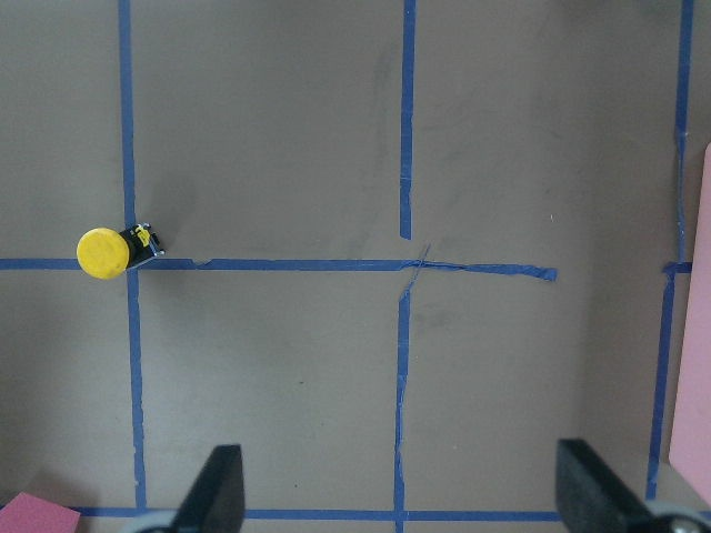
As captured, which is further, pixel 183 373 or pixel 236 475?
pixel 183 373

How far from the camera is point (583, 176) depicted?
0.448 metres

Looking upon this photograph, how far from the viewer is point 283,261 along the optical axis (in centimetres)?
45.8

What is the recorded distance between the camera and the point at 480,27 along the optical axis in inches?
17.02

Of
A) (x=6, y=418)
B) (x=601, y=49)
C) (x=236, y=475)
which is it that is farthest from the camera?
(x=6, y=418)

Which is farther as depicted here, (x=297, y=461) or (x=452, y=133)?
(x=297, y=461)

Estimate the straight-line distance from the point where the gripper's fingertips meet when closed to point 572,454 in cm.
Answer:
5.2

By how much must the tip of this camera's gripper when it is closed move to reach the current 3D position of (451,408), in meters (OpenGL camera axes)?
(0.075, -0.071, -0.315)

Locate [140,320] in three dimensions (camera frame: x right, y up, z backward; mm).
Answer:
(-194, -47, -464)

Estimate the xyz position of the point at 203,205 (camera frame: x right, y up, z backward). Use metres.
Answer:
(-0.134, 0.054, -0.451)

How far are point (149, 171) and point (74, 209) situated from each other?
7.5 cm

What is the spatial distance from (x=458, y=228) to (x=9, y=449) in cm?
46.2

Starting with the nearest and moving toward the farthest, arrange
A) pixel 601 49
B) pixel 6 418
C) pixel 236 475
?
1. pixel 236 475
2. pixel 601 49
3. pixel 6 418

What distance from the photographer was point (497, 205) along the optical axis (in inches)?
17.78

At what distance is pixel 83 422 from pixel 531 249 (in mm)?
438

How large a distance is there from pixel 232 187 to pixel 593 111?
317 mm

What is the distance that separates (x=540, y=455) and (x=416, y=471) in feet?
0.384

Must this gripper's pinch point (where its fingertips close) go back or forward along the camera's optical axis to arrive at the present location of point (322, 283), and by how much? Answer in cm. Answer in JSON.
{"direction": "forward", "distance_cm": 30.0}

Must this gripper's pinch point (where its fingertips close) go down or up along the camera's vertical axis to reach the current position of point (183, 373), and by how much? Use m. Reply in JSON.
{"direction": "down", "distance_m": 0.038}

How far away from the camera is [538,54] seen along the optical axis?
0.435m

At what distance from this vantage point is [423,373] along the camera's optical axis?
471 millimetres

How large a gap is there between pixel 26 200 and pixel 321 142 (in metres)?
0.264

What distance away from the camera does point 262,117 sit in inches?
17.38

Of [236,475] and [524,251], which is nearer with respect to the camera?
[236,475]

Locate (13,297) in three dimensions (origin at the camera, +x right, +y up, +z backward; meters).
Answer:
(-0.308, -0.026, -0.461)

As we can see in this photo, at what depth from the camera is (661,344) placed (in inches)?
18.41

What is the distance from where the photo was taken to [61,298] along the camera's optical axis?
1.513ft
